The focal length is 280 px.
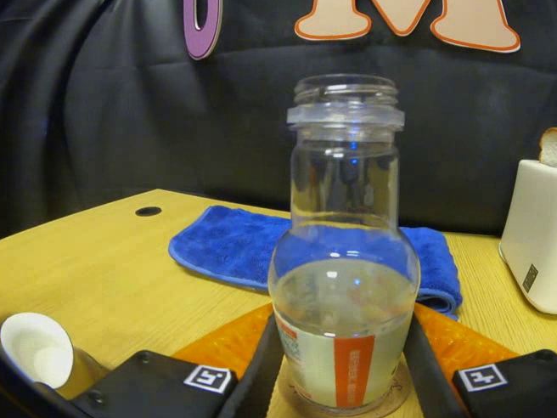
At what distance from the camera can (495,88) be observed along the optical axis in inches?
9.91

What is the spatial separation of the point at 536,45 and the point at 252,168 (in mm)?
551

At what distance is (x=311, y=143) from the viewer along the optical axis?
3.20 inches

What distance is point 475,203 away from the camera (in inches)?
13.10

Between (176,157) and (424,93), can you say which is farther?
(176,157)

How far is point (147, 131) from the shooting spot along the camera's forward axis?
0.628 m

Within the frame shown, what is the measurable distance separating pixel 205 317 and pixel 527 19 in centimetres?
60.3

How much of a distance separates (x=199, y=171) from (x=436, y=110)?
482 millimetres

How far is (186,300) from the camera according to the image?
0.833 feet

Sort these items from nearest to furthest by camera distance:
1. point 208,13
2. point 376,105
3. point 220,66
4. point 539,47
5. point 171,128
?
1. point 376,105
2. point 539,47
3. point 208,13
4. point 220,66
5. point 171,128

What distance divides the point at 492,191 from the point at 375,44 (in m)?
0.312

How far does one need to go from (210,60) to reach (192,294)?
1.552 ft

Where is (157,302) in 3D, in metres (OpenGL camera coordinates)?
(-0.130, -0.108, -0.246)

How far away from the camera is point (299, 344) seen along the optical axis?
9.4 cm

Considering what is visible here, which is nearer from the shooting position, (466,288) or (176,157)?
(466,288)

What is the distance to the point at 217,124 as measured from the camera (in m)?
0.509

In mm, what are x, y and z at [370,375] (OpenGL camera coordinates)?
(33, -82, -91)

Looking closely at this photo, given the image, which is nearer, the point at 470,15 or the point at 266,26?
the point at 470,15

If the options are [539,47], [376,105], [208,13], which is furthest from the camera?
[208,13]

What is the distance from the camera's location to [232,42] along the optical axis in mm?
429

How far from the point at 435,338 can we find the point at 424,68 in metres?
0.382

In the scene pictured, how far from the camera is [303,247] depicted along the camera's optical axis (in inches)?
3.61

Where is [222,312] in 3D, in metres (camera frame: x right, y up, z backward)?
(-0.058, -0.109, -0.238)
